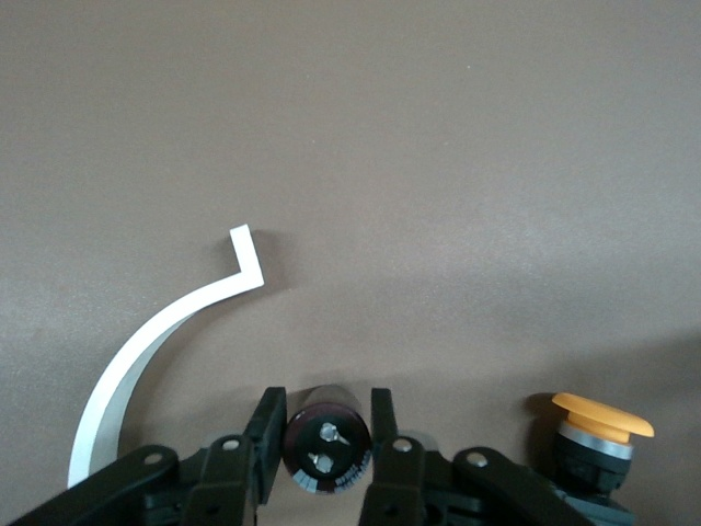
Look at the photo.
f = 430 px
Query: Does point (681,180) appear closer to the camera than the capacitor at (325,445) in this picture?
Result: no
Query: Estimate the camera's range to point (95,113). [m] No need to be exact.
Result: 0.19 meters
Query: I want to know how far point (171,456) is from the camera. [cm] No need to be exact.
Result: 11 centimeters
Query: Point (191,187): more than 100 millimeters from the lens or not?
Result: yes
